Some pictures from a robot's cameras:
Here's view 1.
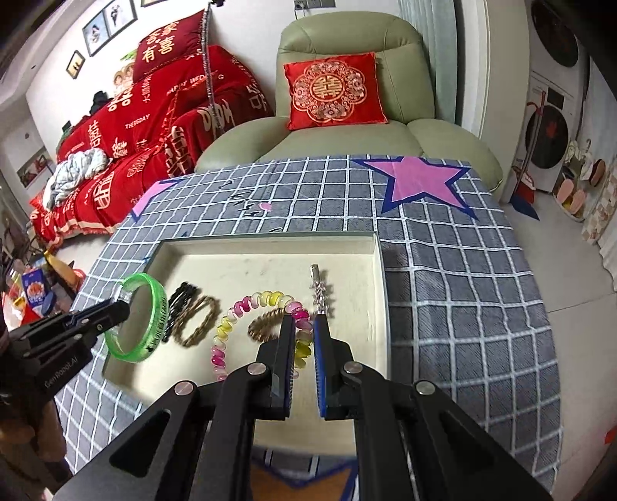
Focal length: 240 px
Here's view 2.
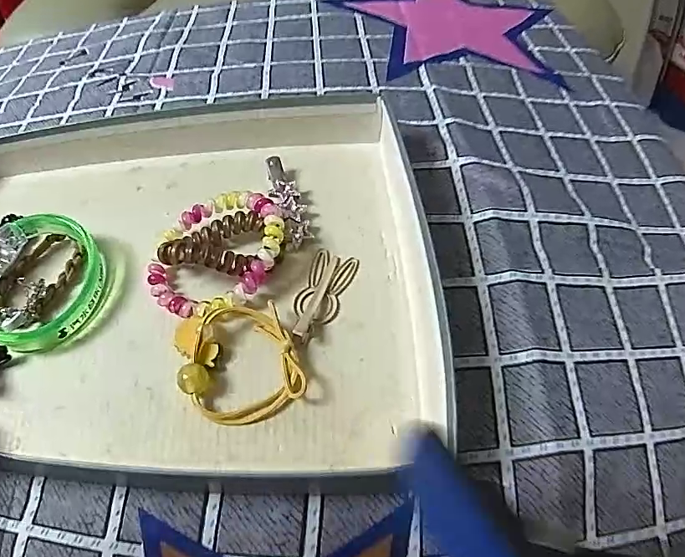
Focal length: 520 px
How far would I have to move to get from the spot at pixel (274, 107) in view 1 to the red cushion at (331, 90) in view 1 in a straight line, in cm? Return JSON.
{"estimate_cm": 80.7}
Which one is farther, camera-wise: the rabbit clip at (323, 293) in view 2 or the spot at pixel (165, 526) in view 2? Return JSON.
{"estimate": "rabbit clip at (323, 293) in view 2"}
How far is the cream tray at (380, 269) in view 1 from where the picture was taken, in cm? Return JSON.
{"estimate_cm": 21.7}
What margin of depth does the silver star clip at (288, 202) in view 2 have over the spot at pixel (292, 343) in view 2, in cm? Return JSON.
{"estimate_cm": 4.8}
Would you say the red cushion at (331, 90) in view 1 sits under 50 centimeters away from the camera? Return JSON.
{"estimate": false}
